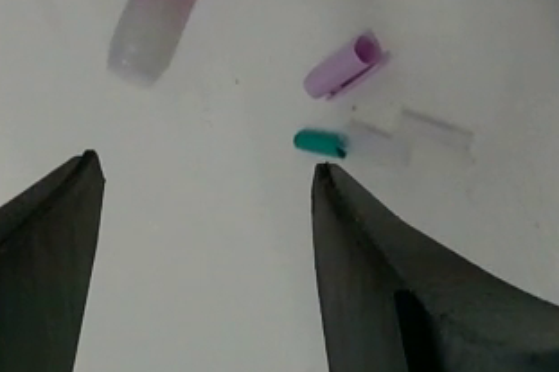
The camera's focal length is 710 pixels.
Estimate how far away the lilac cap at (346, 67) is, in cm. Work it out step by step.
Real span ≈ 4.6 cm
Endpoints: (308, 93), (380, 45)
Apparent span = √((380 − 308)² + (93 − 45)²) = 87 px
Distance from the camera = focal length × real span / apparent span = 710 × 4.6 / 87 = 37.5 cm
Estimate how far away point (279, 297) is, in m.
0.428
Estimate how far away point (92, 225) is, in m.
0.145
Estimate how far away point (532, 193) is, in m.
0.323
